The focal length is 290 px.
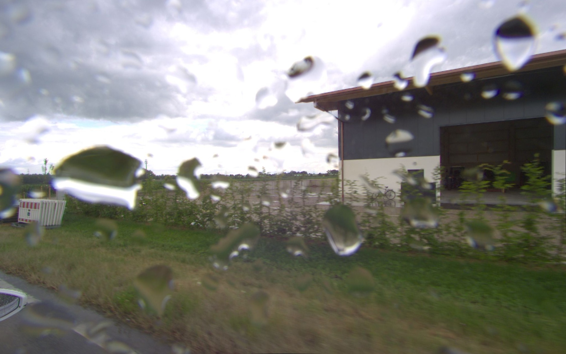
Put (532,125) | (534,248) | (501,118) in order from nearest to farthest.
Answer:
(534,248) → (501,118) → (532,125)

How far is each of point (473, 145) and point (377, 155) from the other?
23.1 meters

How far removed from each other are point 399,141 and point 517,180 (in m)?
23.9

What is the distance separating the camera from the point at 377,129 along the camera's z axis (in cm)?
2256

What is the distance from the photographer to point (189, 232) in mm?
9544

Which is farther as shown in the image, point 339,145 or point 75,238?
point 339,145

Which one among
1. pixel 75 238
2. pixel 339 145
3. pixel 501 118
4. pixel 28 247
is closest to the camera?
pixel 28 247

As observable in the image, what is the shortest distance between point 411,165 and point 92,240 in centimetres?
1999

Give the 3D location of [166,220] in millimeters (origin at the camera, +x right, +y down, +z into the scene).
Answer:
(-4403, 1370, 10885)

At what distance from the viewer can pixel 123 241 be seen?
849cm

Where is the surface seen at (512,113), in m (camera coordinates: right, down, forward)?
(14.36, -4.14, 18.11)

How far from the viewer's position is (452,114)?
19.9 m

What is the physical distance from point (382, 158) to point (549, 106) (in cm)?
999

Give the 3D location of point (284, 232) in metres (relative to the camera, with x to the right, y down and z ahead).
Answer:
(0.04, 1.36, 8.16)

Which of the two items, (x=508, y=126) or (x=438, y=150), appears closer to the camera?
(x=438, y=150)

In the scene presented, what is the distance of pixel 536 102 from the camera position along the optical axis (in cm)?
1754

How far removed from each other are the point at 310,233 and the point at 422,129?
55.4 feet

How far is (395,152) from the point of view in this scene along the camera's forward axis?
21.9 metres

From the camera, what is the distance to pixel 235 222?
29.7ft

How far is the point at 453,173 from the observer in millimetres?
31871

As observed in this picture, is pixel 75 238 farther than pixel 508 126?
No

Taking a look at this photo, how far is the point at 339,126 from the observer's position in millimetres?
24161

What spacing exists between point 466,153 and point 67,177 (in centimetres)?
4210
